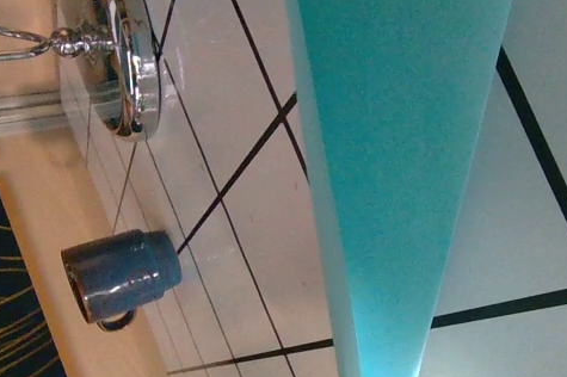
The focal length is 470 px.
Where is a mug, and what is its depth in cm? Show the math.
Position in the image: (122, 271)
Opposite edges: (112, 236), (136, 307)
Size in the image = √((136 − 112)² + (307 − 236)²) = 75 px
True size ≈ 6.2 cm
Depth = focal length × true size ÷ size in the image = 470 × 6.2 ÷ 75 = 38.9 cm
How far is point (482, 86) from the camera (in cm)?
11.9
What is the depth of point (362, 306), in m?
0.157
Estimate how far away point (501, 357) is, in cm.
14.3
